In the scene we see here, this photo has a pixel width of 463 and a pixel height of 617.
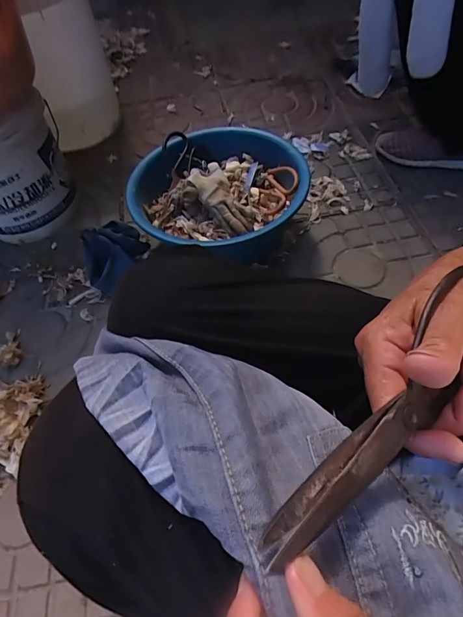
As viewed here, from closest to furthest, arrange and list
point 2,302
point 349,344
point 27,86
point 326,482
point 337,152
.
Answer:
point 326,482
point 349,344
point 27,86
point 2,302
point 337,152

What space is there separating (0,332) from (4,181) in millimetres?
283

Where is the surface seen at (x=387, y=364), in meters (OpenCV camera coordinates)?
(0.085, 0.031, 0.207)

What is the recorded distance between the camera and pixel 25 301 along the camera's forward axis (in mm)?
758

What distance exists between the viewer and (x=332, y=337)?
10.94 inches

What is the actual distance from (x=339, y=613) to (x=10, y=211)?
847 mm

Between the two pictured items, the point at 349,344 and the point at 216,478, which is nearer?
the point at 216,478

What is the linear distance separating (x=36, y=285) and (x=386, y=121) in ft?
2.73

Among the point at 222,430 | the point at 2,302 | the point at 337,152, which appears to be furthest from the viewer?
the point at 337,152

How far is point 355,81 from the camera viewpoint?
0.89m

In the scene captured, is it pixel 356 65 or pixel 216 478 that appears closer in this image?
pixel 216 478

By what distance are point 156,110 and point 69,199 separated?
395 millimetres

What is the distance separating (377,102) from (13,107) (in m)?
0.74

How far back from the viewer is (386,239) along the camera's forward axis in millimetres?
727

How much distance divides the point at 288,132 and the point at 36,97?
0.53 meters

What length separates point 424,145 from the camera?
2.548ft

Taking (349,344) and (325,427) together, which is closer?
(325,427)

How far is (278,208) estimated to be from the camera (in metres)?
0.70

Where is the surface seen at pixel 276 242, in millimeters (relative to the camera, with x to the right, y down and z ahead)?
(87, -129, 745)

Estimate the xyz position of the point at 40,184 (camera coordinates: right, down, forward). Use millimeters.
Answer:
(-381, -247, 759)

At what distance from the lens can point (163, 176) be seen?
75.8 centimetres

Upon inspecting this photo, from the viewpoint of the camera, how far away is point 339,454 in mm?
165

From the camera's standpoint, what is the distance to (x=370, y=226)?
0.75 m
